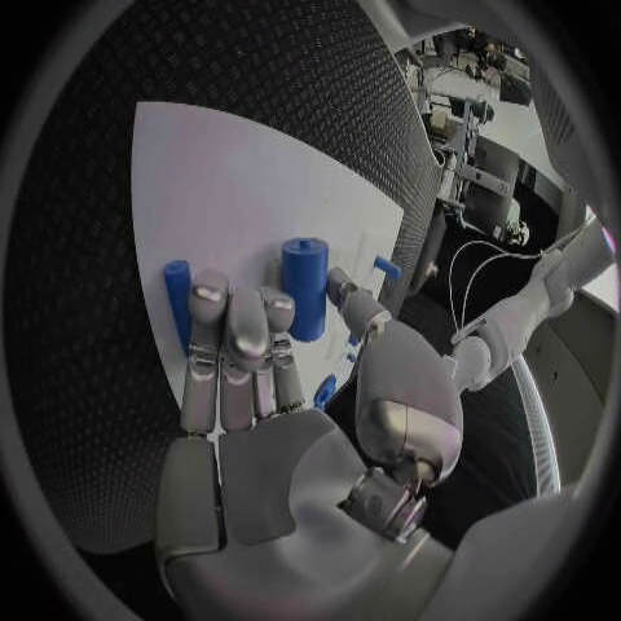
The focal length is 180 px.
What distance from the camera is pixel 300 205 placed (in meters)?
0.128

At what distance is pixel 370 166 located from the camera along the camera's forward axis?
0.171 meters

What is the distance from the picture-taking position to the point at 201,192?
78 millimetres

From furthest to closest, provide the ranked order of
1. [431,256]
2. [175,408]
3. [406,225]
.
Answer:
1. [431,256]
2. [406,225]
3. [175,408]

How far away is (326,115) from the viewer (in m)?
0.107

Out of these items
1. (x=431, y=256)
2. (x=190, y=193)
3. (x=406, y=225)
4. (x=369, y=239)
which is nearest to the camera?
(x=190, y=193)

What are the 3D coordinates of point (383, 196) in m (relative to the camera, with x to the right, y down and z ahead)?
(0.110, -0.129, 0.211)

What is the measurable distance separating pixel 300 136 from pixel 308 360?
21.4cm

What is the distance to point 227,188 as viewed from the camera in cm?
8.7

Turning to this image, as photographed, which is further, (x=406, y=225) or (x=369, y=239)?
(x=406, y=225)

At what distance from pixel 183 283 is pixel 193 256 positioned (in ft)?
0.061

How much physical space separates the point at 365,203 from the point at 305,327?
143 mm

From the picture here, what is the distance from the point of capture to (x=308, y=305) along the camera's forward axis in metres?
0.133

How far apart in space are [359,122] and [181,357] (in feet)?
0.758

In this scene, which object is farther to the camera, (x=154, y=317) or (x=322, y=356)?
(x=322, y=356)

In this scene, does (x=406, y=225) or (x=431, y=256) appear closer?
(x=406, y=225)

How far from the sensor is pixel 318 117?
10.4 cm

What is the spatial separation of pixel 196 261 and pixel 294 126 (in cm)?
10.0

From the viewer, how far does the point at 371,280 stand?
0.286 metres

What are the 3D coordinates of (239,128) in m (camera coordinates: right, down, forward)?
(-0.038, -0.084, 0.076)

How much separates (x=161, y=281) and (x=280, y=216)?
87mm

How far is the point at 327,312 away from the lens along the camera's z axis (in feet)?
0.738

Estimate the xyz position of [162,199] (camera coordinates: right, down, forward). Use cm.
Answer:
(-7.4, -4.5, 6.4)
